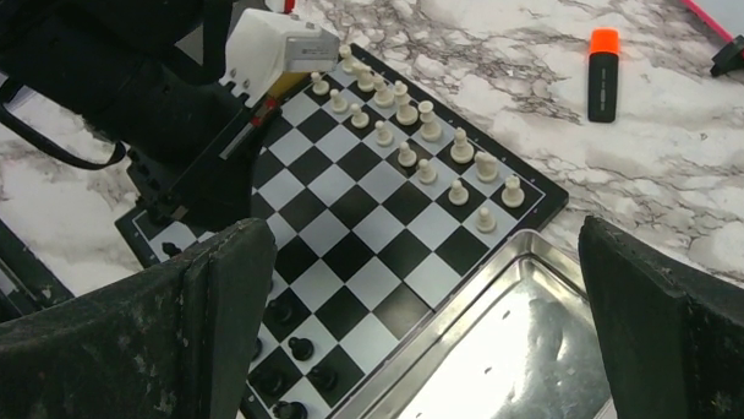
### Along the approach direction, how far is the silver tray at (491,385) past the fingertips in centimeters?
3.5 cm

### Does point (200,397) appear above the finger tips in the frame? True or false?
False

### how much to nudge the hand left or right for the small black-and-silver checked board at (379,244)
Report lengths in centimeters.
Left: 4.4 cm

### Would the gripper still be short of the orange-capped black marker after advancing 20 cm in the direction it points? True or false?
True

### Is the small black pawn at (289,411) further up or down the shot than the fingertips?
Down

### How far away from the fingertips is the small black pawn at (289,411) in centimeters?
25.8 cm

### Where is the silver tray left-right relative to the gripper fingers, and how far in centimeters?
Right: 3.9 cm

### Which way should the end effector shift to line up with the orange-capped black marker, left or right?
Right

